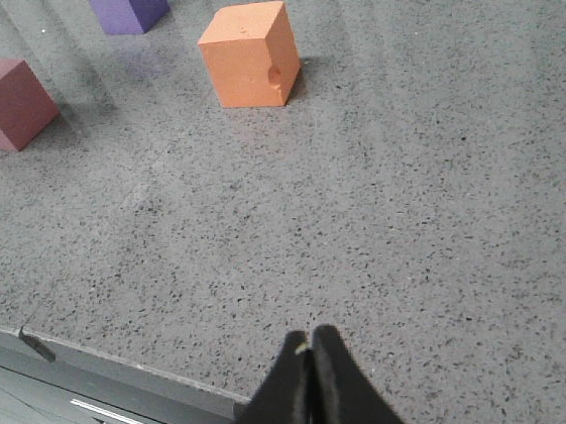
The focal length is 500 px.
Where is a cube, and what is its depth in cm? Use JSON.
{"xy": [248, 49], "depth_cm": 39.2}
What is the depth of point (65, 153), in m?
0.447
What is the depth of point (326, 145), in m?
0.379
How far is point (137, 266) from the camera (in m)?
0.337
